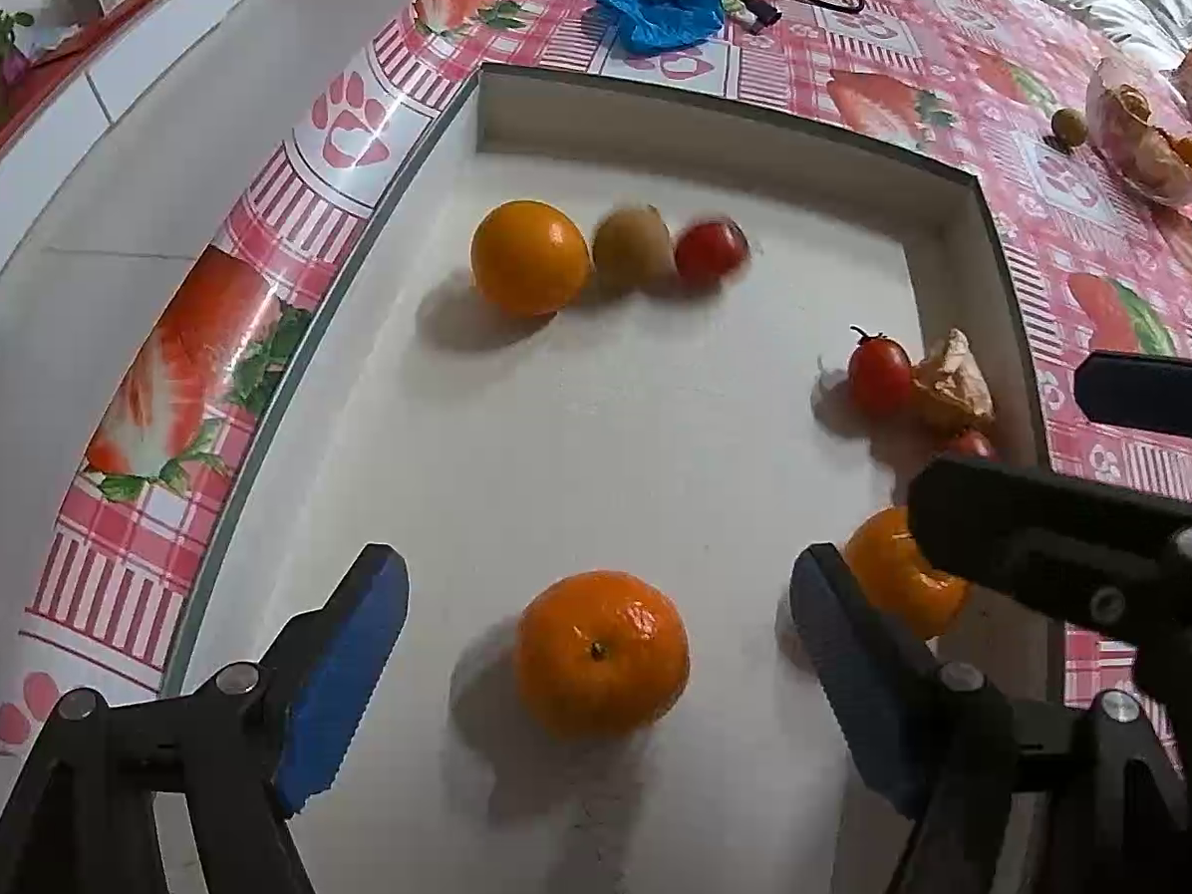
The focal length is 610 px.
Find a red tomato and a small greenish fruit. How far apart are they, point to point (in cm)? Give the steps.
Red tomato: at (711, 250), depth ≈ 19.0 cm
Small greenish fruit: at (1069, 126), depth ≈ 27.9 cm
Gap in the image plane ≈ 29.6 cm
Depth gap = 27.9 - 19.0 = 8.9 cm
Straight-line distance = sqrt(gap in the image plane^2 + depth gap^2) = sqrt(29.6^2 + 8.9^2) = 30.9 cm
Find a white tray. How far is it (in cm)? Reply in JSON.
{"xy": [454, 891], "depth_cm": 10.8}
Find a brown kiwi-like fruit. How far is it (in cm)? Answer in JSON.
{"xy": [634, 245], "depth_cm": 18.5}
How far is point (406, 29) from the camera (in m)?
0.241
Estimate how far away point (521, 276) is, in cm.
17.1
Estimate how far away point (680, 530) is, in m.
0.159
